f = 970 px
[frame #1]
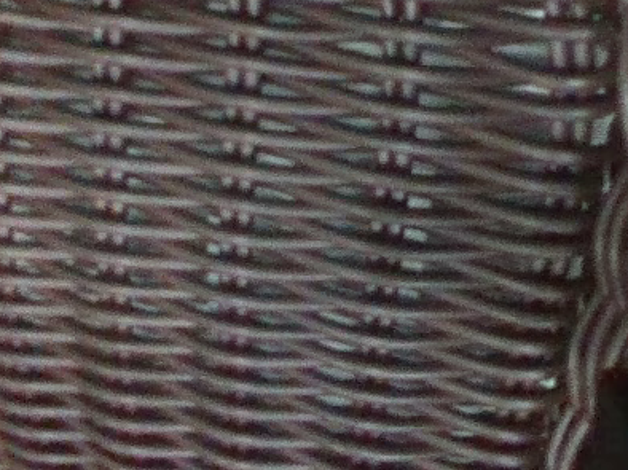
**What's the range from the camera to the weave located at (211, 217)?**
Roughly 17.7 centimeters from the viewpoint.

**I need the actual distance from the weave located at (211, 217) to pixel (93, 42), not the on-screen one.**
I'd say 3.7 centimeters.

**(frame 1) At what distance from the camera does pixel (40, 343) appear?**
Pixel (40, 343) sits about 19.5 centimeters away.

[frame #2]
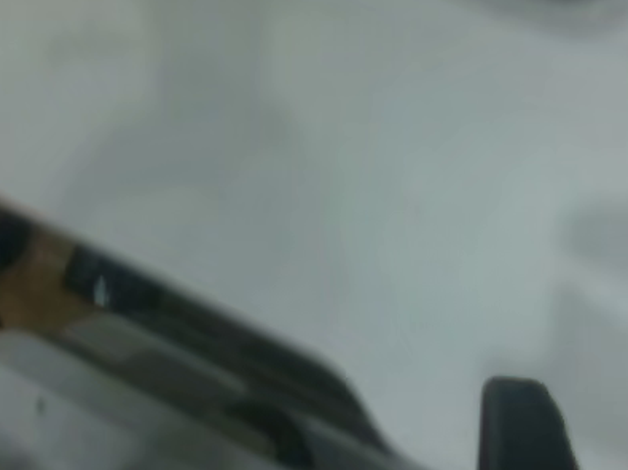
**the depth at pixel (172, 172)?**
Somewhere near 48.8 centimeters.

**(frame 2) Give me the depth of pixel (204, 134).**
It's roughly 48.4 centimeters from the lens.

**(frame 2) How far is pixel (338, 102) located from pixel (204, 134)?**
It comes to 7.0 centimeters.

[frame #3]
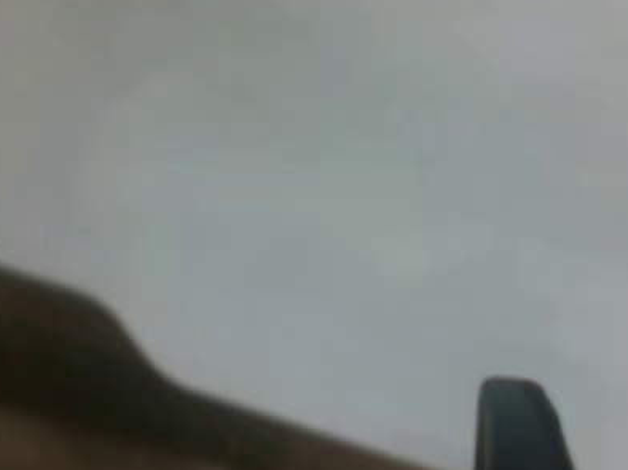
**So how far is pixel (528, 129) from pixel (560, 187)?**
It comes to 3.1 centimeters.

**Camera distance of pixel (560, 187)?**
Pixel (560, 187) sits about 44.4 centimeters away.

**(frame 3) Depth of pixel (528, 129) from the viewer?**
Maybe 45.2 centimeters.

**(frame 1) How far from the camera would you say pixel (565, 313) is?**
Maybe 16.9 centimeters.

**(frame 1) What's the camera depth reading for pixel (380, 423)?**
Its depth is about 18.5 centimeters.

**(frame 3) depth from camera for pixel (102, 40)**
I'd estimate 47.0 centimeters.

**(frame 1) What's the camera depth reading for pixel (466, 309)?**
Maybe 17.3 centimeters.

